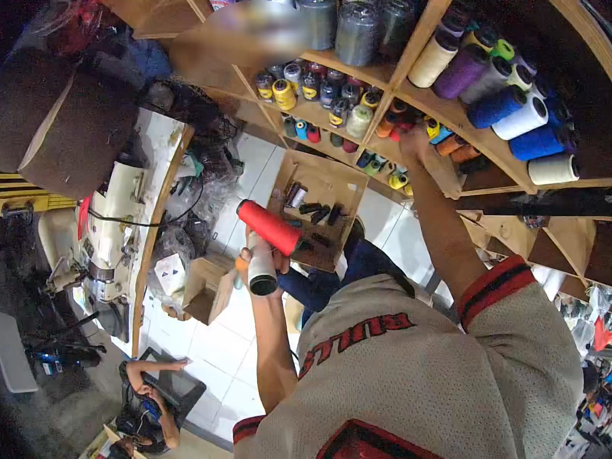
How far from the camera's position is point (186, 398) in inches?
49.32

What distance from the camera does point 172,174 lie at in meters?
0.63

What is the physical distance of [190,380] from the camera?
1348 millimetres

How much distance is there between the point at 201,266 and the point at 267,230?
0.99m

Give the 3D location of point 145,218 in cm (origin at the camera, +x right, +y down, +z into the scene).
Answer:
(-51.0, -3.9, 61.7)

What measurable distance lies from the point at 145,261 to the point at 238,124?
959 millimetres

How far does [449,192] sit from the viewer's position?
0.62 meters

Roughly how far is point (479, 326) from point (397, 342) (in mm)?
87

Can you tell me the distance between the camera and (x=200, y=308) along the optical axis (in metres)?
1.19

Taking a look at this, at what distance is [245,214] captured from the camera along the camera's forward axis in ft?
1.17

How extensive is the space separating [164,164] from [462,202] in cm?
91.9

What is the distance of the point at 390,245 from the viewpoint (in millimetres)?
1268

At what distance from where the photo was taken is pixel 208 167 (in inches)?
43.16

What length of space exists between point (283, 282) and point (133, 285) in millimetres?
663

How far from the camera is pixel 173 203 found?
112.8 cm

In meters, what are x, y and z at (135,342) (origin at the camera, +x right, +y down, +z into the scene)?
(-0.737, 0.467, 0.713)

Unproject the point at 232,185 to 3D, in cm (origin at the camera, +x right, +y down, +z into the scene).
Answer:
(-42.3, -25.2, 128.8)
